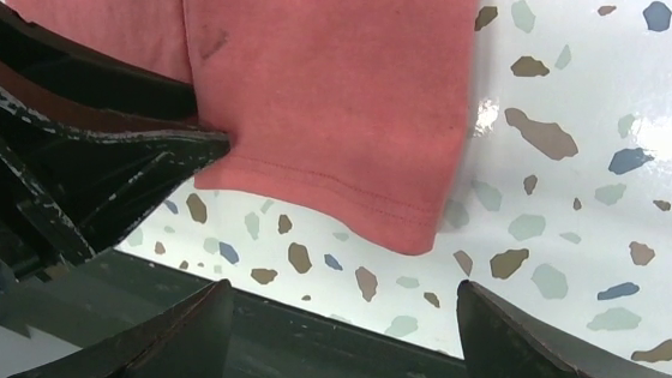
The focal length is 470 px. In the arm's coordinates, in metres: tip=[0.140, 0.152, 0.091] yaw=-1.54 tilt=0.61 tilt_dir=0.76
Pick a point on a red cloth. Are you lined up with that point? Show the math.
Red cloth: at (323, 48)
Where the gripper would land, going straight down: (414, 209)
Error right in the picture: about -0.047 m
Error up in the picture: about 0.065 m
Picture right, in the arm's axes = (cos(yaw), sin(yaw)) = (cos(-1.54), sin(-1.54)) = (0.031, -1.000)
Picture up, in the arm's axes = (-sin(yaw), cos(yaw)) = (1.000, 0.031)
Move = error right * picture right + error up * picture up = -0.047 * (0.031, -1.000) + 0.065 * (1.000, 0.031) = (0.064, 0.049) m
Goal = tip + move = (0.140, 0.152) + (0.064, 0.049) = (0.204, 0.201) m
Distance to move = sqrt(0.064^2 + 0.049^2) = 0.081 m
Lined up (within 0.02 m)? 0.081 >= 0.02, so no
